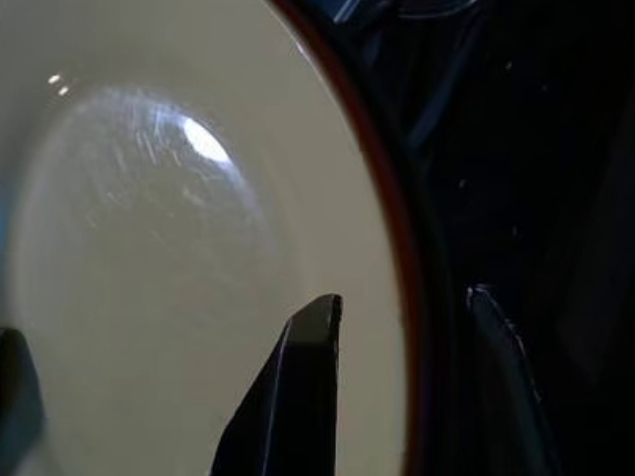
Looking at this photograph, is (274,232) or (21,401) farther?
(21,401)

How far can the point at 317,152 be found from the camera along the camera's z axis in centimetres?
12.8

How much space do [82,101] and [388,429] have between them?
13.7cm

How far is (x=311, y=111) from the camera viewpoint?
127 mm

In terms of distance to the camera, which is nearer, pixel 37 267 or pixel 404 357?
pixel 404 357

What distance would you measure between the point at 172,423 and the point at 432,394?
98mm

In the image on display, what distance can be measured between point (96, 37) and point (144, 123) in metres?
0.03

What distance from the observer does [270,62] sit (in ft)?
0.44

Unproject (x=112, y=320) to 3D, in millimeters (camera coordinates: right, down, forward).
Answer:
(-62, 25, 199)

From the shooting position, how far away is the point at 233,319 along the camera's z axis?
165 millimetres

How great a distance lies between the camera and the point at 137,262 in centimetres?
18.8

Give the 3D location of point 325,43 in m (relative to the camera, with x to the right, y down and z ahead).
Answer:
(0.002, -0.039, 0.127)

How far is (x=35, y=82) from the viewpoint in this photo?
20.1 centimetres

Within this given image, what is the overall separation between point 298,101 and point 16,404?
0.17 m

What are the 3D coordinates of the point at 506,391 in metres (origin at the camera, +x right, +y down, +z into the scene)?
(0.024, 0.019, 0.080)

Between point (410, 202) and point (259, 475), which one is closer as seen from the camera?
point (259, 475)

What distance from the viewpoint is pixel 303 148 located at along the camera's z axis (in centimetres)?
13.2

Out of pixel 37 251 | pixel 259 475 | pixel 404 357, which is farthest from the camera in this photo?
pixel 37 251

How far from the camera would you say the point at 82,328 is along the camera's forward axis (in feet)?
0.69

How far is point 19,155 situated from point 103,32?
6.6 cm

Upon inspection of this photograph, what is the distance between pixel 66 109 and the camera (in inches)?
7.86

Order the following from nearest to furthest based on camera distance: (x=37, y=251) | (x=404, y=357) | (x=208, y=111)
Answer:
(x=404, y=357)
(x=208, y=111)
(x=37, y=251)

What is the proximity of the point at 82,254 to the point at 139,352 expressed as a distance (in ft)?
0.13
